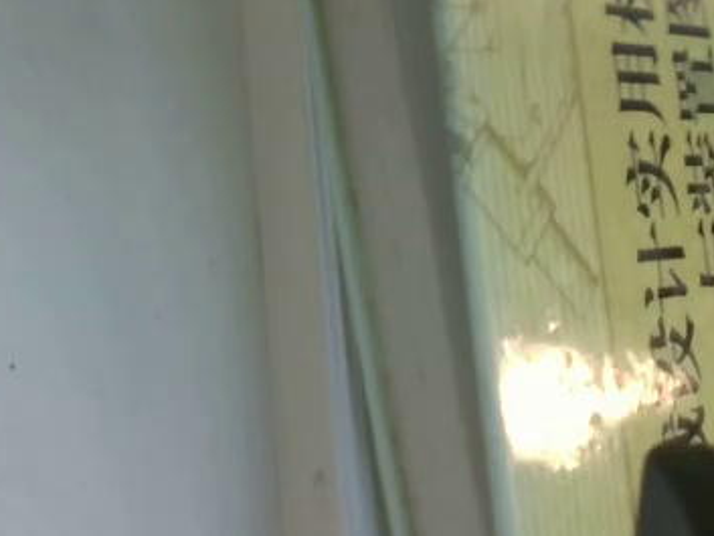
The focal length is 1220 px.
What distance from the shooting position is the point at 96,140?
0.209m

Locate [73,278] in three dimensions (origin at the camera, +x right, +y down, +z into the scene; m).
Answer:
(-0.047, 0.002, 0.202)

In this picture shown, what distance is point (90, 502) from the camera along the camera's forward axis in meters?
0.199

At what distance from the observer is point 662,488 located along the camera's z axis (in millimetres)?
109

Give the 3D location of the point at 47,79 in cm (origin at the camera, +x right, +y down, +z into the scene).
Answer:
(-5.2, -3.2, 20.3)

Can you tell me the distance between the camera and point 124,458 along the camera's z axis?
205 mm

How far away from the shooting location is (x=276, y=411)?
0.754ft

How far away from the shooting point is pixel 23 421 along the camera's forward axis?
19.2cm

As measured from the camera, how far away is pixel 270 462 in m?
0.229

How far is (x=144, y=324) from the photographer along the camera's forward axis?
0.211 meters

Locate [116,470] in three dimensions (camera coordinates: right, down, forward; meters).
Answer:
(-0.040, 0.034, 0.203)

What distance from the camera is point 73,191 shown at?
204 millimetres
